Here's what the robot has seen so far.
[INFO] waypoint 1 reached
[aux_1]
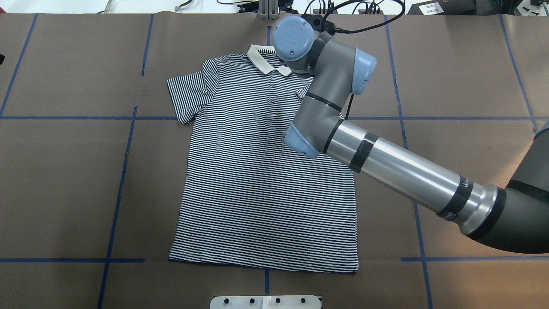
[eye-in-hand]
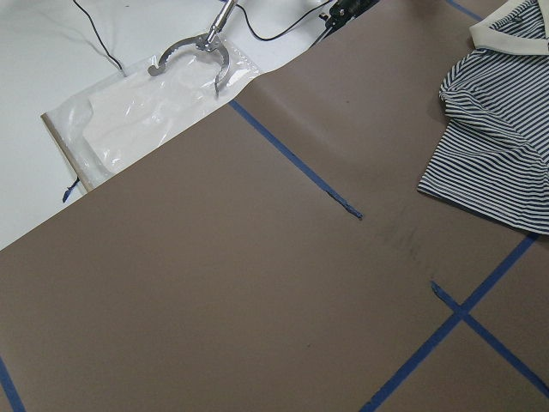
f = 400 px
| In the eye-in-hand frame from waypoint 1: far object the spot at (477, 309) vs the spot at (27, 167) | The spot at (27, 167) |
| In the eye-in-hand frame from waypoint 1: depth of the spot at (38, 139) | 70 centimetres |
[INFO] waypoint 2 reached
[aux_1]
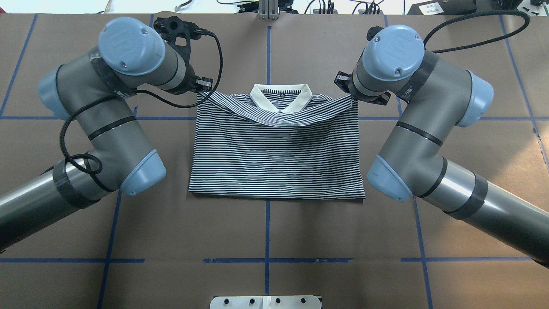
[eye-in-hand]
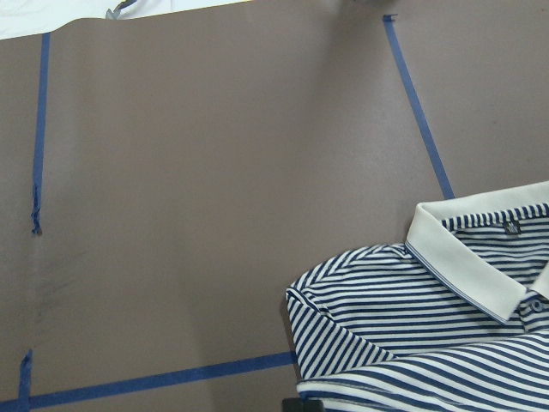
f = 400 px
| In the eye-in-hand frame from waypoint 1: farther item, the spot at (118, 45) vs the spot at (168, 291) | The spot at (118, 45) |
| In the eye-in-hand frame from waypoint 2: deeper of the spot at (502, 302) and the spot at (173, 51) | The spot at (173, 51) |
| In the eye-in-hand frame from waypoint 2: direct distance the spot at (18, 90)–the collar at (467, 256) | 50 centimetres |
